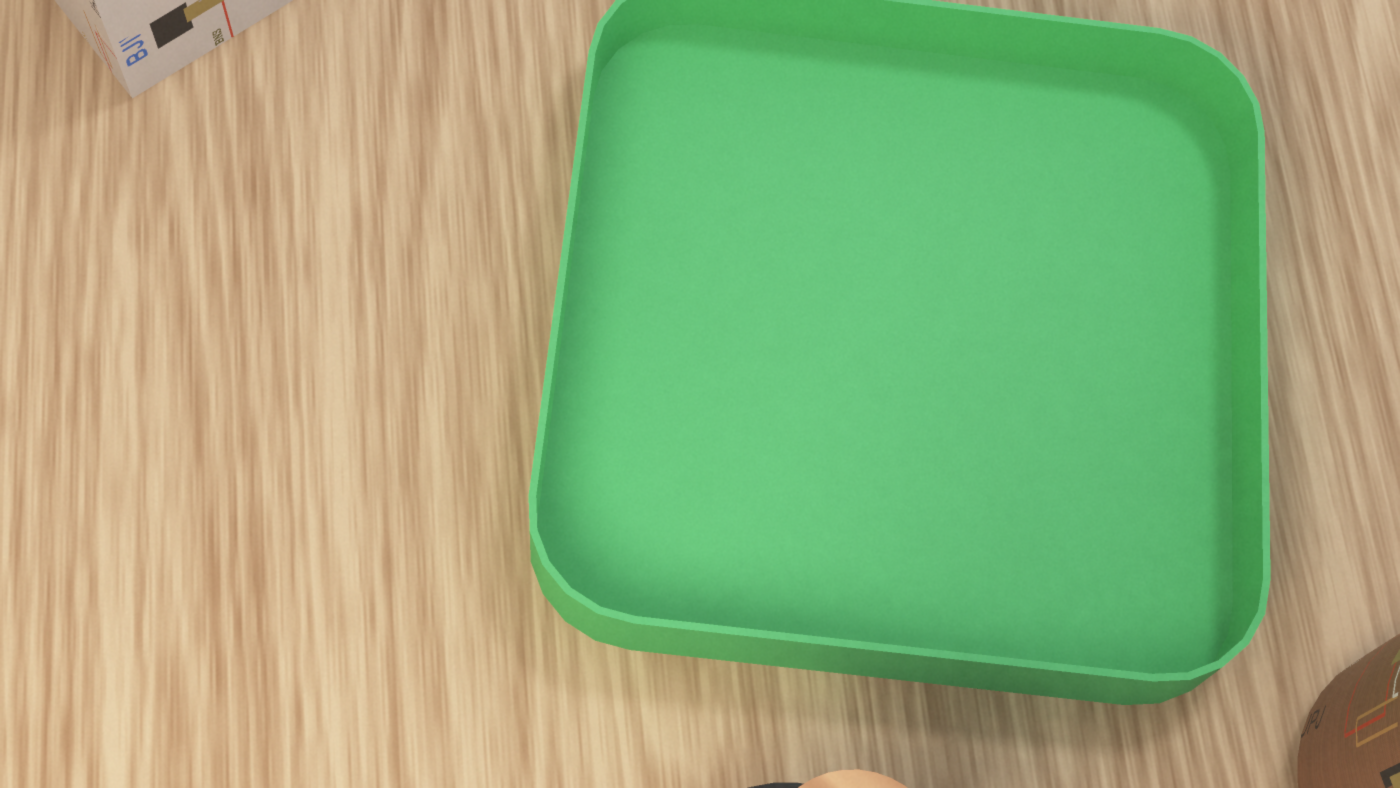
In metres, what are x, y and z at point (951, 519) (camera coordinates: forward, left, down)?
(0.579, -0.074, 0.037)

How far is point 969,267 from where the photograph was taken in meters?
0.610

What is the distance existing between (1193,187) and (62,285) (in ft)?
1.151

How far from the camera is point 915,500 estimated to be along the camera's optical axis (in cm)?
58.1

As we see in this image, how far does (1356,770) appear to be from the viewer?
1.688ft

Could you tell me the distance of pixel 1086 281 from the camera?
611 millimetres

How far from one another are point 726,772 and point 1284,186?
26.2 cm

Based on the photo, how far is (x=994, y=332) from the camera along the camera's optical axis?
603mm

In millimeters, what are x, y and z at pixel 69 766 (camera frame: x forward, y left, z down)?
(538, 172, 102)

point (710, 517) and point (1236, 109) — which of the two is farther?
point (1236, 109)

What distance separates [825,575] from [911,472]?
0.042m

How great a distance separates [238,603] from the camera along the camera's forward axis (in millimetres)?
558

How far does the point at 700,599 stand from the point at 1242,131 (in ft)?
0.744

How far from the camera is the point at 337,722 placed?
1.798ft

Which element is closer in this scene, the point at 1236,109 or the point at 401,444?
the point at 401,444

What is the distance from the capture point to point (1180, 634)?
22.49 inches

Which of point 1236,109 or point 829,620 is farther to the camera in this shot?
point 1236,109

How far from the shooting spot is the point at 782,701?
559 millimetres

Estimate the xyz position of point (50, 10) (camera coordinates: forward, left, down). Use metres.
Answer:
(0.624, 0.205, -0.121)

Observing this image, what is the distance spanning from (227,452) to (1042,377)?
0.799 ft

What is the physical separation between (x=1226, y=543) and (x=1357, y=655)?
4.9 centimetres
